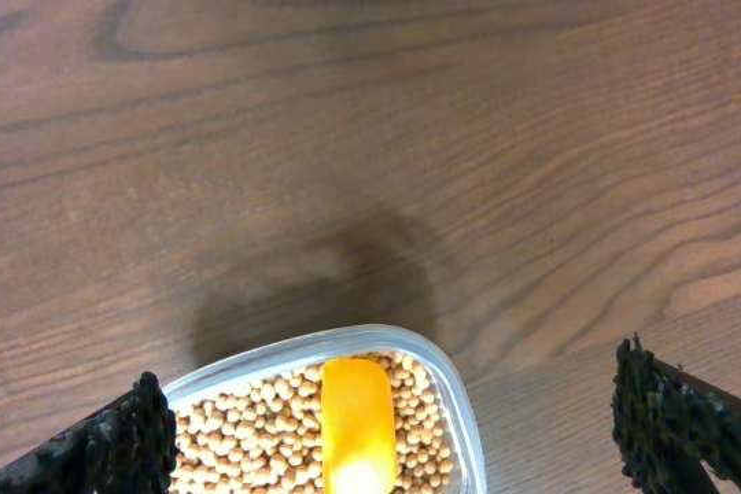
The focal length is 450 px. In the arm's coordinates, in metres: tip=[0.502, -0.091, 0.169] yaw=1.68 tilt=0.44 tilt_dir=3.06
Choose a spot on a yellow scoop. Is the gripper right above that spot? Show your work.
Yellow scoop: at (360, 457)
Spot straight below the gripper: (355, 321)
Offset right in the picture ≈ 0.001 m
Offset up in the picture ≈ -0.049 m
Picture right, in the arm's axes = (cos(yaw), sin(yaw)) = (cos(1.68), sin(1.68)) = (-0.109, 0.994)
Picture up, in the arm's axes = (-sin(yaw), cos(yaw)) = (-0.994, -0.109)
Move = offset right × picture right + offset up × picture up = 0.001 × (-0.109, 0.994) + (-0.049) × (-0.994, -0.109) = (0.049, 0.006) m
New position = tip + move = (0.502, -0.091) + (0.049, 0.006) = (0.551, -0.085) m
Length of the move = √(0.049² + 0.006²) = 0.049 m
Lined up (within 0.02 m)? 0.049 ≥ 0.02, so no
